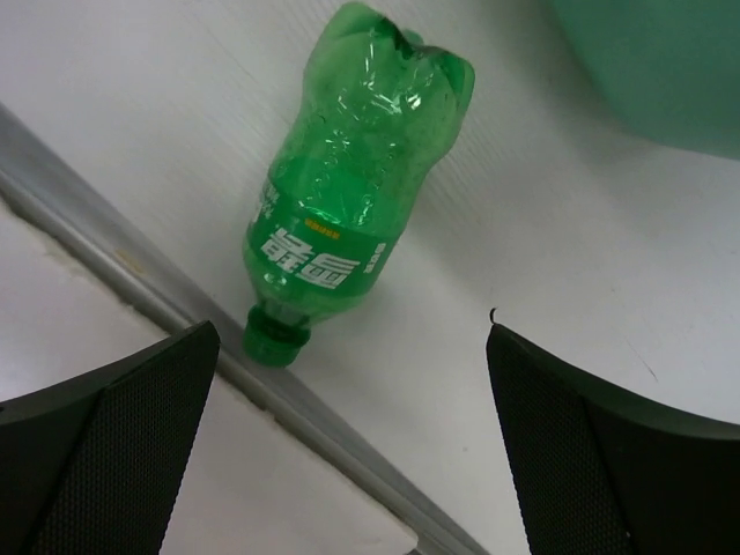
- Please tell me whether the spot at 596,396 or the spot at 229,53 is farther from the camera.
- the spot at 229,53
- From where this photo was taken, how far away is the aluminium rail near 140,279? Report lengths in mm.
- ~235 mm
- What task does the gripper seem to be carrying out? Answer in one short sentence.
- It seems to be getting ready to pick up a plastic bottle.
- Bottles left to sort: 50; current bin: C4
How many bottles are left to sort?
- 50 bottles
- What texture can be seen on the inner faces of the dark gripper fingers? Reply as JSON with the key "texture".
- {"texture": "fine grid of small bumps"}
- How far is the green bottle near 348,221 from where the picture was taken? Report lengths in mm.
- ~167 mm
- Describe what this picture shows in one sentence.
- A green plastic bottle lies on a pale surface beside a metal strip, with two dark gripper fingers reaching in from the bottom corners.
